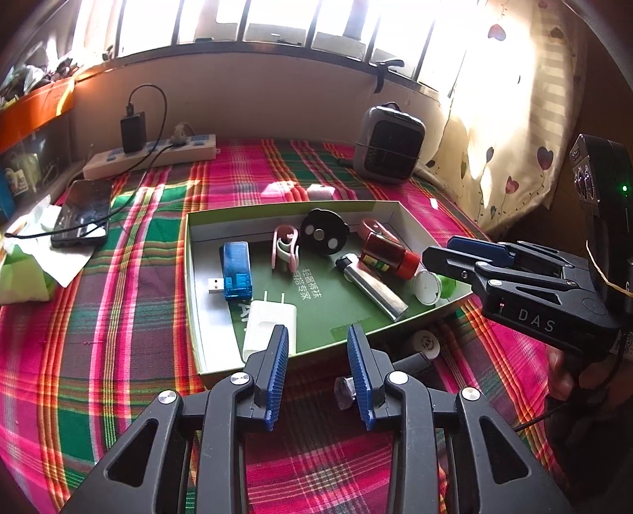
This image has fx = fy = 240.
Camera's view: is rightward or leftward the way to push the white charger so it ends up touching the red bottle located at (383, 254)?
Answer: rightward
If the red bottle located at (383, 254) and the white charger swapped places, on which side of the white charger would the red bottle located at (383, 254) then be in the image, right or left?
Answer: left
